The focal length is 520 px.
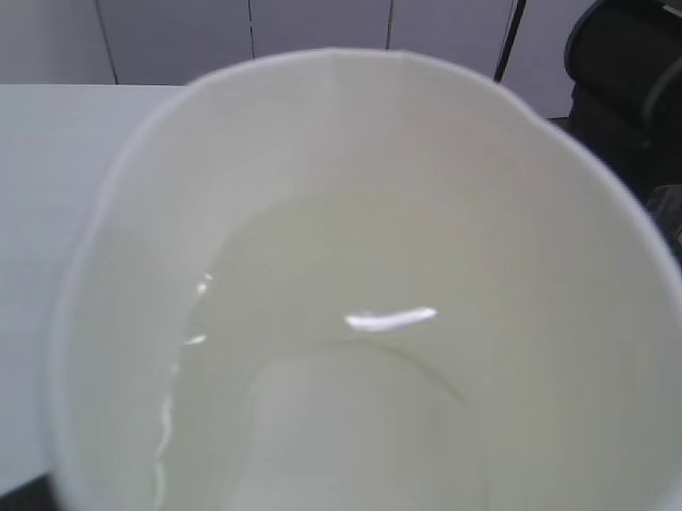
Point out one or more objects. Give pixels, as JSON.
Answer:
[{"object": "paper cup", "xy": [352, 192]}]

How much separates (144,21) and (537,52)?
1.213 meters

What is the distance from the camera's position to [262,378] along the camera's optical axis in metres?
0.211

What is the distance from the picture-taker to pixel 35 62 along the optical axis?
1.037 metres

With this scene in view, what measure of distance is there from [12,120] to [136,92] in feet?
0.347

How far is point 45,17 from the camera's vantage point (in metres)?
1.059

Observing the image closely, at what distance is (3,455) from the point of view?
238 millimetres

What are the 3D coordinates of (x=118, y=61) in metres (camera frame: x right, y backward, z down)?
(-0.594, -1.413, -0.473)

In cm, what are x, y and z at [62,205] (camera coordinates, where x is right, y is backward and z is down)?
(-19.5, -37.1, -2.3)

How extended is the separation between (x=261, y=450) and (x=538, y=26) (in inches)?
69.58

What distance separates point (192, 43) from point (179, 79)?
0.115 m

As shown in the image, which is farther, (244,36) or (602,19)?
(244,36)

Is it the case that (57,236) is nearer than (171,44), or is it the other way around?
(57,236)

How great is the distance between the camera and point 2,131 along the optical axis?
443 mm

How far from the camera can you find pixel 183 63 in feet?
4.800

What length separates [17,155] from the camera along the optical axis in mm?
417

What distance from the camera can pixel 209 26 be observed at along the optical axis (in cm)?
140.7

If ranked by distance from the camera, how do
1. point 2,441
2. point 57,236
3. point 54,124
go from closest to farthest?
point 2,441, point 57,236, point 54,124
